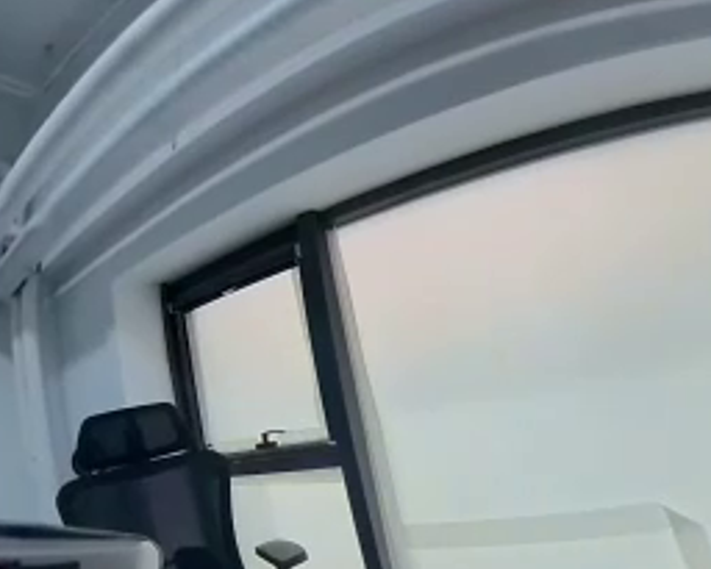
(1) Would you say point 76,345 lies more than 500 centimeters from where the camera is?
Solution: no
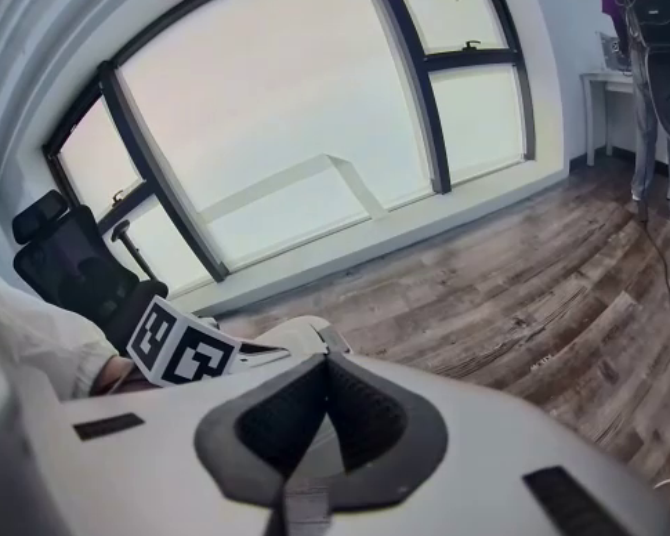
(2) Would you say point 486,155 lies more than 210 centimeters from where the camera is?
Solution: no
